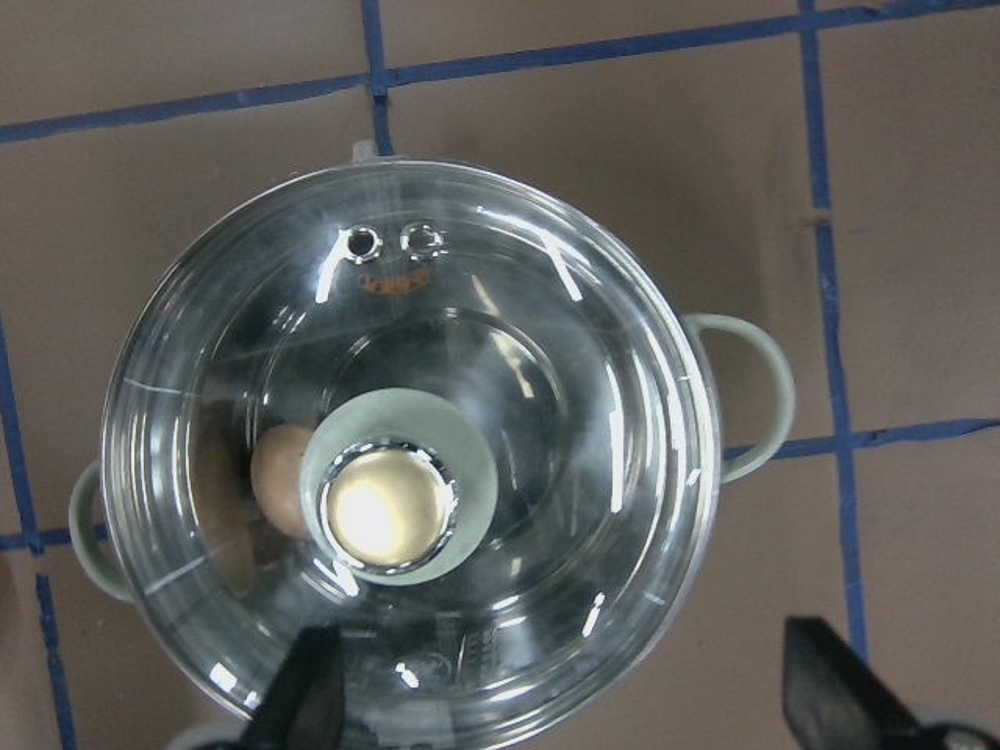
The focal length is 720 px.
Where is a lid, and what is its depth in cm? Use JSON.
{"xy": [411, 417], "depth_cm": 24.0}
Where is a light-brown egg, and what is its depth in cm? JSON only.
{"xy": [278, 452], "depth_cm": 34.8}
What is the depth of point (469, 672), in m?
0.313
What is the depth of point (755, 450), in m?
0.301
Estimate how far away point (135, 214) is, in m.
0.417
